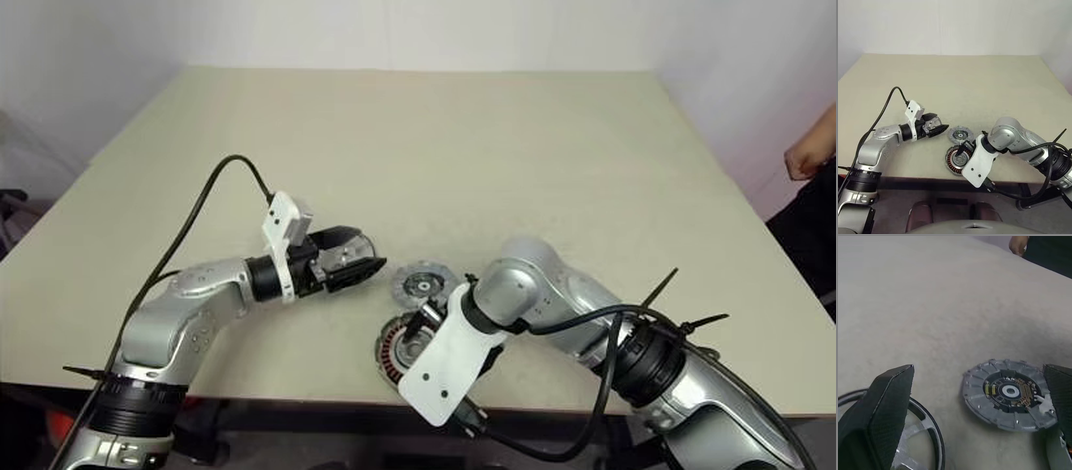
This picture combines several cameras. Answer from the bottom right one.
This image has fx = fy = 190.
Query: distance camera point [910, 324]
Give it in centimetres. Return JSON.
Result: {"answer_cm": 24.6}
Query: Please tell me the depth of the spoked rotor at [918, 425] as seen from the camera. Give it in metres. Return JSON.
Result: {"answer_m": 0.138}
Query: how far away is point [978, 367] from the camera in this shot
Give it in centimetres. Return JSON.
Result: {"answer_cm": 17.9}
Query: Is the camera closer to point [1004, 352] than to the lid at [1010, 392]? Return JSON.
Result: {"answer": false}
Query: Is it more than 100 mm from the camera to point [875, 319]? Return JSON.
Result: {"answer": true}
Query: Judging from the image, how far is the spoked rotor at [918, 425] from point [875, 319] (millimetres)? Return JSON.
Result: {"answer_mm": 156}
